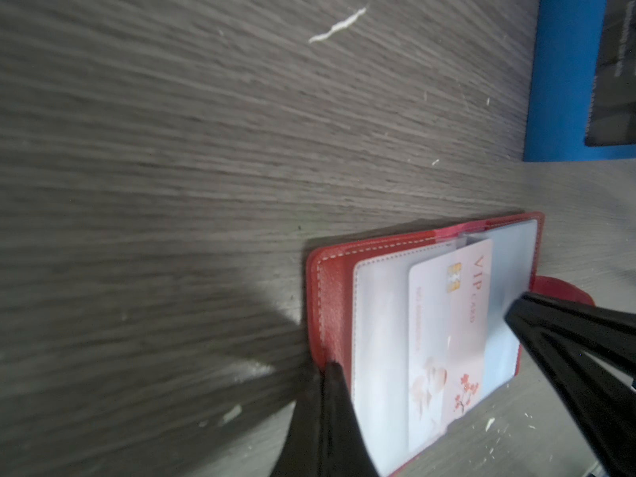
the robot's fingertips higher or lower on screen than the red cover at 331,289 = Lower
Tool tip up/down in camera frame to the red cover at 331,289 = Up
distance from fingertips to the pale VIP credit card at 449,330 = 0.068 m
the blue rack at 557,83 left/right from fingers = 0.119 m right
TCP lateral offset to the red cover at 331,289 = 0.006 m right
